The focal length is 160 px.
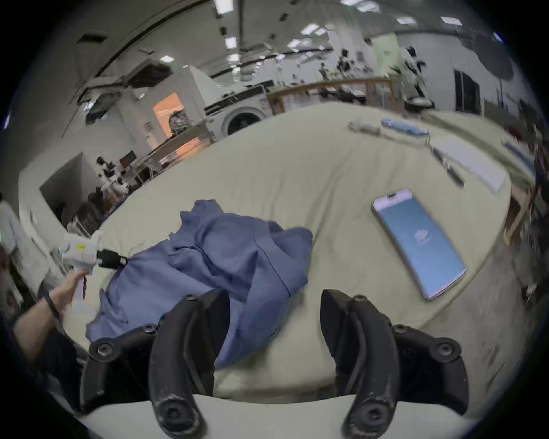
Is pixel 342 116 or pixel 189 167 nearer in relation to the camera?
pixel 342 116

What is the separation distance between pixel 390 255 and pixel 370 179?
5.87 inches

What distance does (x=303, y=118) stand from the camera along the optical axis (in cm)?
69.1

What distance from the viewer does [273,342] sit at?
0.137 m

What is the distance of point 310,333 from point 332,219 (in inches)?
5.81

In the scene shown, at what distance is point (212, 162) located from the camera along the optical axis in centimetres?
62.7

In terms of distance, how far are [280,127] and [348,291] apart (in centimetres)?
74.1

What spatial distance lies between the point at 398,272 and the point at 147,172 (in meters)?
6.401

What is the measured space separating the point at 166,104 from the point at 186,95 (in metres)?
0.889

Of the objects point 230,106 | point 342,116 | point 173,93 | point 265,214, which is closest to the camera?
point 265,214

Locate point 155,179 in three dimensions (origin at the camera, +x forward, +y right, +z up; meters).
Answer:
(0.939, -0.849, 0.289)

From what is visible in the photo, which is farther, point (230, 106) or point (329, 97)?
point (329, 97)

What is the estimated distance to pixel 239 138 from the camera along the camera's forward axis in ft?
2.592

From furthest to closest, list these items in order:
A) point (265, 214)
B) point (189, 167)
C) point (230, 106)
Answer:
1. point (230, 106)
2. point (189, 167)
3. point (265, 214)

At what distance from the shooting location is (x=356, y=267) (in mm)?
161

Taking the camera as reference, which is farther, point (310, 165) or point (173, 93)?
point (173, 93)

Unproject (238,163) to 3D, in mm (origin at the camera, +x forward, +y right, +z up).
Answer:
(493, -114, 179)

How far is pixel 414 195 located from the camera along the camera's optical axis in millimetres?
183

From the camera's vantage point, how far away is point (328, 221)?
0.218m

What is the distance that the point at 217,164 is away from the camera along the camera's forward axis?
1.871ft

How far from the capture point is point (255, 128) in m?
0.844

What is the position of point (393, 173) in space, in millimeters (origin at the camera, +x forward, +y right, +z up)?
(234, 214, 84)

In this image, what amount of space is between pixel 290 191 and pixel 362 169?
0.148 meters
